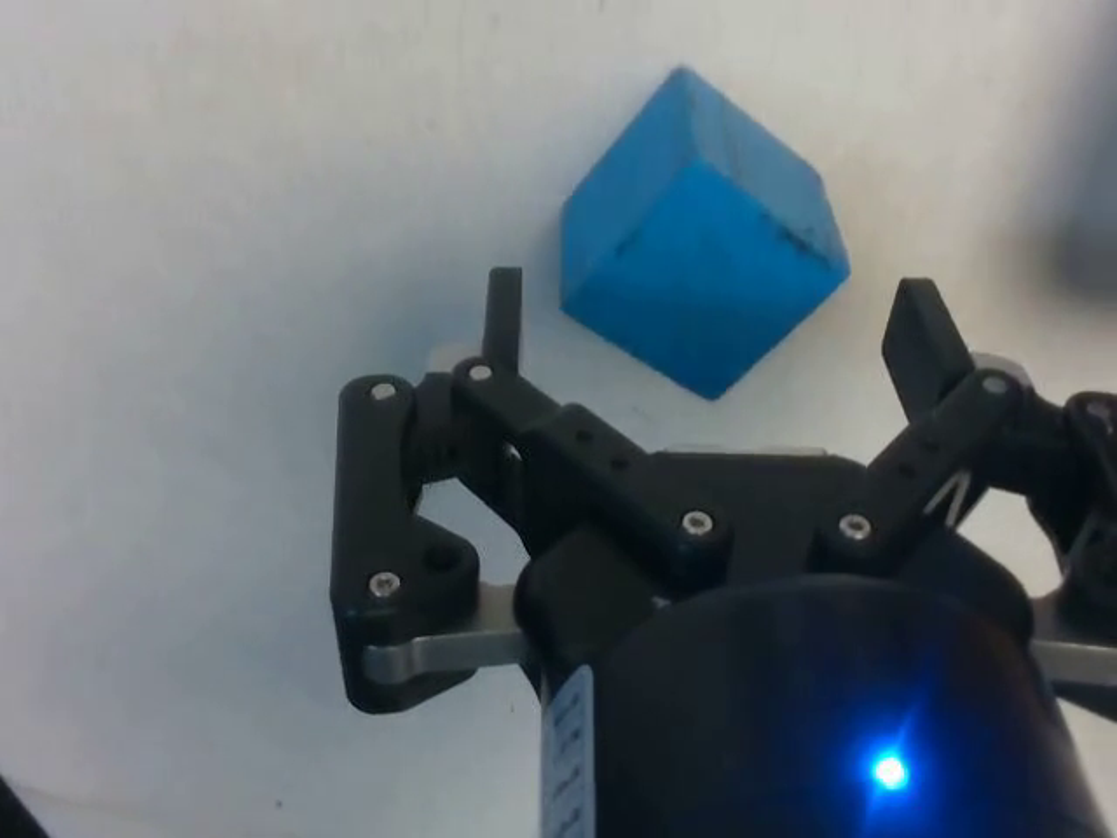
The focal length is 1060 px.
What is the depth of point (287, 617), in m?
0.407
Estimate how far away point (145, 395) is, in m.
0.336
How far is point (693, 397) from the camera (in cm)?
33.5
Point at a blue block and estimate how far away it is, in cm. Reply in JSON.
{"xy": [704, 245], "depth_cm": 24.2}
